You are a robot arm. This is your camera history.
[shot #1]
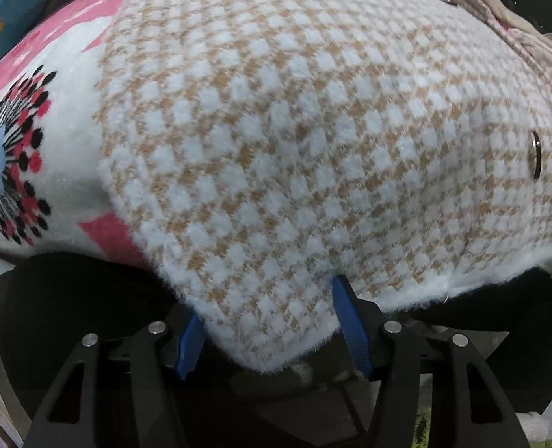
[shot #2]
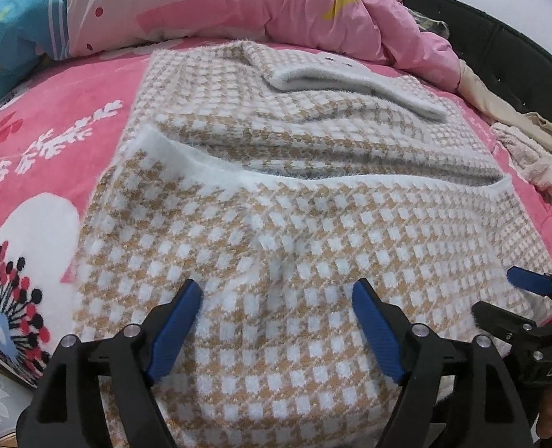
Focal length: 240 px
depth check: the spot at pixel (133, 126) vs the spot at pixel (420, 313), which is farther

spot at pixel (133, 126)

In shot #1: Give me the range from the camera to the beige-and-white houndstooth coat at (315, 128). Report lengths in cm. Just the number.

8.3

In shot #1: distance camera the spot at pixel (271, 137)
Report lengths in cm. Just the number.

8.3

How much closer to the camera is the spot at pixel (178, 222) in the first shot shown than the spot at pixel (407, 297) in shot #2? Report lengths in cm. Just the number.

2.5

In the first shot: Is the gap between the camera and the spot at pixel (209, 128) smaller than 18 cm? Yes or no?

yes

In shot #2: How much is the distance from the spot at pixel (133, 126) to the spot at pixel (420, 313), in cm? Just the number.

22.0

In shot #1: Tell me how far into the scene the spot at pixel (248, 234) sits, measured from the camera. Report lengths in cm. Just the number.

9.1

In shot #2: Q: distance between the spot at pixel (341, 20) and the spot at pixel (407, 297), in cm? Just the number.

50.7

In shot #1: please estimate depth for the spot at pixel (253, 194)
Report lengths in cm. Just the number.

8.7

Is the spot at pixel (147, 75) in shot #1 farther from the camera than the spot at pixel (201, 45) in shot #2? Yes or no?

no

